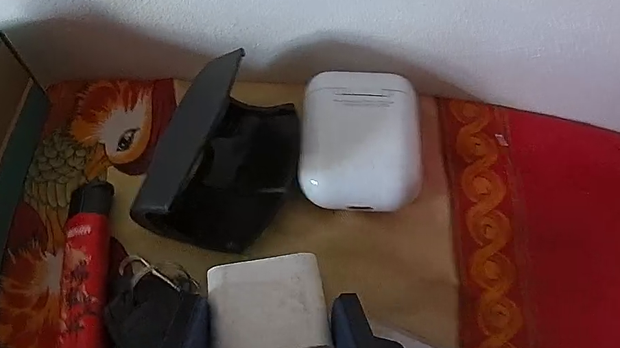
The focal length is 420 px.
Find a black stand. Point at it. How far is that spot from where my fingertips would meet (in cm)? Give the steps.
Where the fingertips would meet: pixel (273, 312), depth ~ 12.9 cm
Black stand: pixel (218, 163), depth ~ 16.3 cm
Ahead = object depth - fingertip depth = 16.3 - 12.9 = 3.4 cm
Right of the fingertips ~ -2.1 cm
Down from the fingertips ~ -4.9 cm
Straight-line distance = sqrt(ahead**2 + right**2 + down**2) = sqrt(3.4**2 + (-2.1)**2 + (-4.9)**2) = 6.3 cm
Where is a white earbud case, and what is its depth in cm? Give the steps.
Pixel: (362, 149)
Edge pixels: (301, 139), (421, 144)
Size in pixels = sqrt((421 - 301)**2 + (144 - 139)**2) = 120 px
Actual size ~ 4.4 cm
Distance = focal length * actual size / size in pixels = 420 * 4.4 / 120 = 15.4 cm
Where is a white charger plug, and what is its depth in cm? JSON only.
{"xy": [269, 310], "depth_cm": 11.4}
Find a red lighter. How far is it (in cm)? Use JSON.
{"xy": [84, 286], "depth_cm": 13.7}
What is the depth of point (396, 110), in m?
0.150
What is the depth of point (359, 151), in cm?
14.6
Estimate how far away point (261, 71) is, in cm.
17.7
